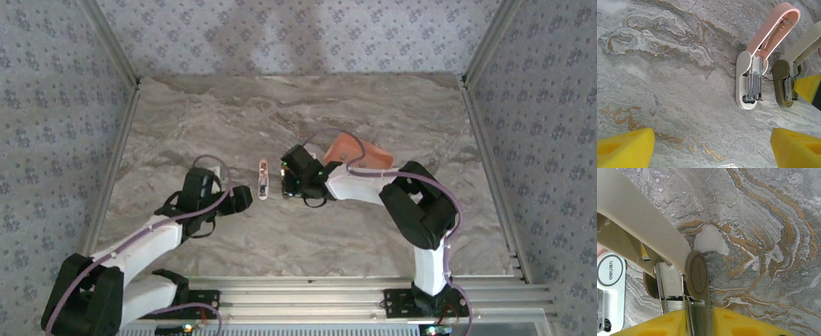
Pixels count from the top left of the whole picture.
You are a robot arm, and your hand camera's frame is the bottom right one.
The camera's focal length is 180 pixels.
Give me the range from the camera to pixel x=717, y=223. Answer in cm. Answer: 10.4
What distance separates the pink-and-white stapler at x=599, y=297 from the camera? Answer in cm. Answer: 11.7
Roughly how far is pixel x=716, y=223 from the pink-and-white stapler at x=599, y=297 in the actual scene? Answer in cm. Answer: 9.2
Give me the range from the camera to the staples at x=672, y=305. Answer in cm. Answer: 9.6
